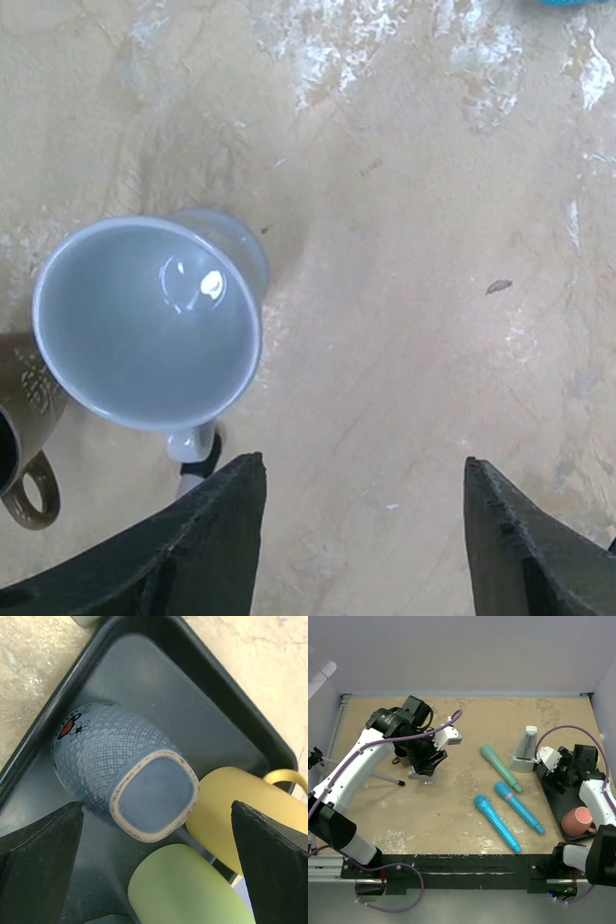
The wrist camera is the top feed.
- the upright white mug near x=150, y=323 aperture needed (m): 0.083
